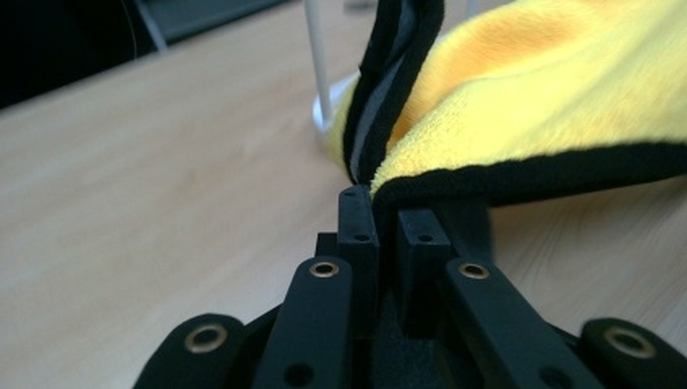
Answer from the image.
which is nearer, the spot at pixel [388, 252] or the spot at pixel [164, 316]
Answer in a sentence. Between the spot at pixel [388, 252] and the spot at pixel [164, 316], the lens is nearest to the spot at pixel [388, 252].
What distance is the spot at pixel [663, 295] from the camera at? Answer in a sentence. The camera's distance to the spot at pixel [663, 295] comes out to 17.8 centimetres.
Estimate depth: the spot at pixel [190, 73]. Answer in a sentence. Seen from the camera, the spot at pixel [190, 73] lies at a depth of 38.5 centimetres.
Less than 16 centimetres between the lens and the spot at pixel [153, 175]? No.
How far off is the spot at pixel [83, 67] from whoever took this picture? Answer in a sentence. The depth at the spot at pixel [83, 67] is 128.7 centimetres.
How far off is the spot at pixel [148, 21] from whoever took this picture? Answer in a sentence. The distance from the camera to the spot at pixel [148, 21] is 134.6 centimetres.
